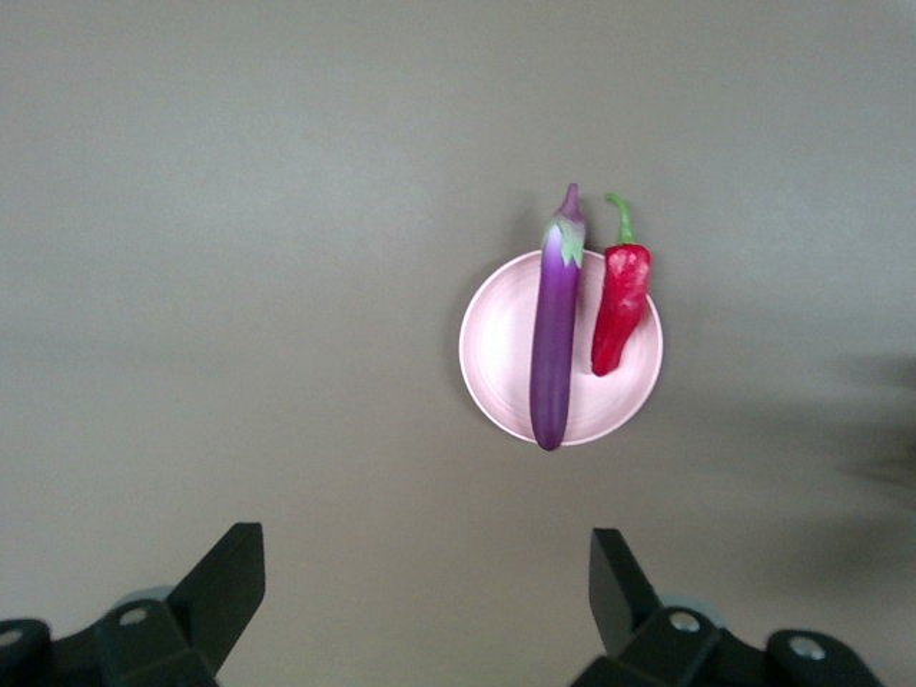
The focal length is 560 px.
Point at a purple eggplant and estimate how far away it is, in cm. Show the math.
Pixel: (564, 236)
Opposite edges: (543, 448), (568, 186)
Apparent size = √((568 - 543)² + (448 - 186)²) = 263 px
True size ≈ 24.6 cm
Depth = focal length × true size / apparent size = 560 × 24.6 / 263 = 52.4 cm
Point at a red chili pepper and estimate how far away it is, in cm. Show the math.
Pixel: (627, 261)
Opposite edges: (615, 368), (629, 220)
Apparent size = √((629 - 615)² + (368 - 220)²) = 149 px
True size ≈ 14.1 cm
Depth = focal length × true size / apparent size = 560 × 14.1 / 149 = 53.0 cm
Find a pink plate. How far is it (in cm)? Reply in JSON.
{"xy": [494, 344], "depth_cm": 56.6}
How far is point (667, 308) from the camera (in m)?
0.561
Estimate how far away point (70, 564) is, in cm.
65.6
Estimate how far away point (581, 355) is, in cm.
56.3
